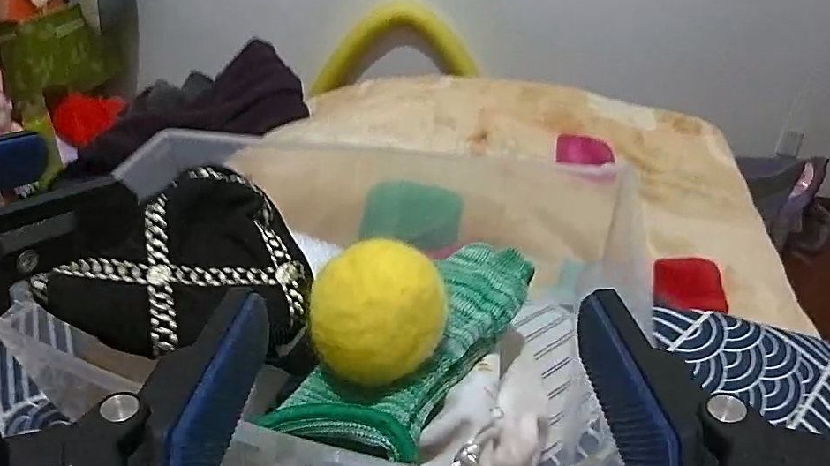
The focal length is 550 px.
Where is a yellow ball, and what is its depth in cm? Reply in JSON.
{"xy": [378, 306], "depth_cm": 16.3}
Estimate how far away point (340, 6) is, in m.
1.511
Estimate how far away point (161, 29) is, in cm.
162.1
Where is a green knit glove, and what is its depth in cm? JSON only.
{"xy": [486, 282], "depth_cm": 19.6}
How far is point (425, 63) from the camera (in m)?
1.555
